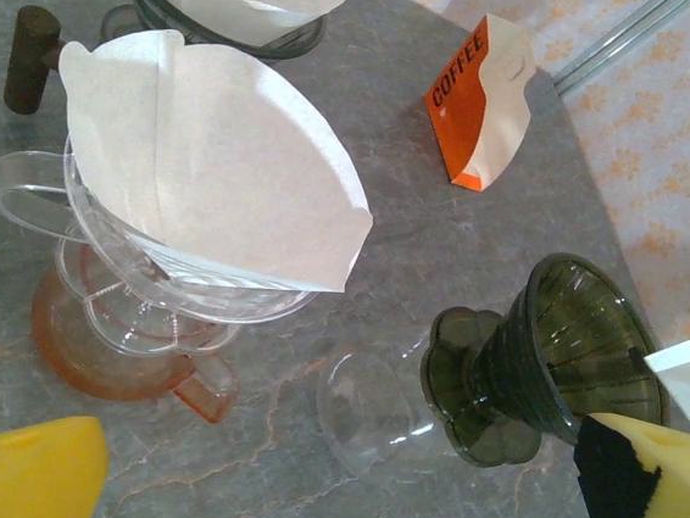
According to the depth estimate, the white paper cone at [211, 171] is 16.1 centimeters from the camera.
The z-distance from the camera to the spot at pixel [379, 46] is 59.3 centimeters.
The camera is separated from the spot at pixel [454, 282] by 48.8 centimeters.
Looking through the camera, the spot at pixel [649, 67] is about 79.2 centimeters away.
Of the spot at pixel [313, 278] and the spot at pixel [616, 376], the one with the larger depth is the spot at pixel [616, 376].
